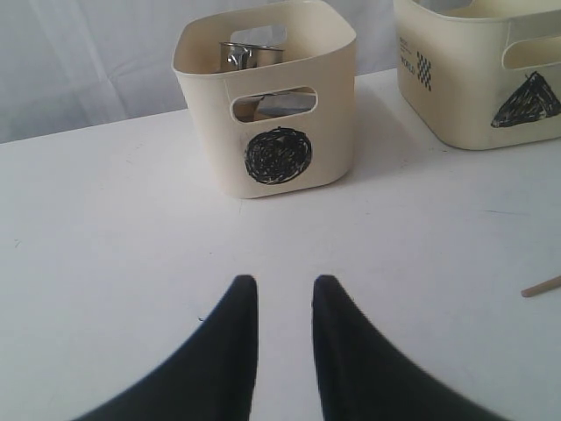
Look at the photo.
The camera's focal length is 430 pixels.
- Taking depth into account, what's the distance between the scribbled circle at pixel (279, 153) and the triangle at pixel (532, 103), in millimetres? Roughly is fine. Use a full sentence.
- Taking depth into account, the scribbled circle at pixel (279, 153) and the triangle at pixel (532, 103) are 262 millimeters apart.
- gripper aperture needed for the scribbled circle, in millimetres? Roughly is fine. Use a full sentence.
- In reality, the scribbled circle is 67 millimeters wide.
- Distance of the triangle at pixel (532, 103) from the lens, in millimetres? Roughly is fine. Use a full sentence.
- The triangle at pixel (532, 103) lies at roughly 442 millimeters from the camera.
